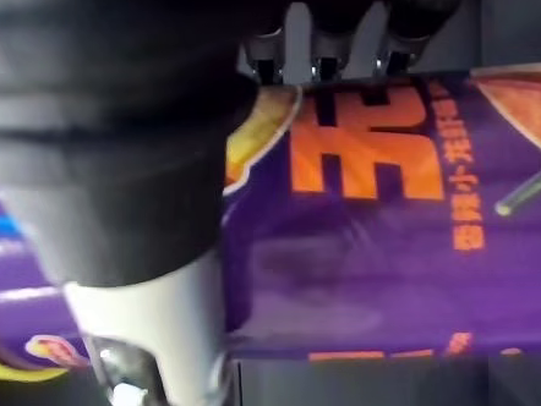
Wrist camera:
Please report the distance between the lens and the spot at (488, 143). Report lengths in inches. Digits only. 3.1
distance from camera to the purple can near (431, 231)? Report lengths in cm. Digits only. 7.8
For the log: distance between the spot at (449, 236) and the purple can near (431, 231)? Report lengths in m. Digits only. 0.004
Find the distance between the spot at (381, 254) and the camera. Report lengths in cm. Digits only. 7.8
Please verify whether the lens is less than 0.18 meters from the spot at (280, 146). yes
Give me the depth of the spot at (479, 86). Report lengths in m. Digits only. 0.087
